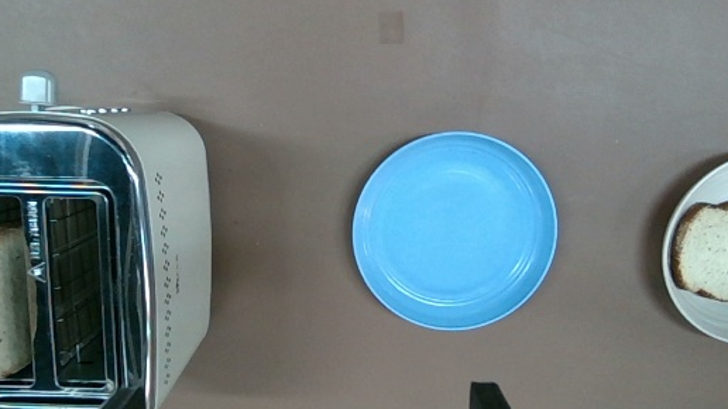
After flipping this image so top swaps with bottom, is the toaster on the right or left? left
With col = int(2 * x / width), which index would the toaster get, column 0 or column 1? column 0
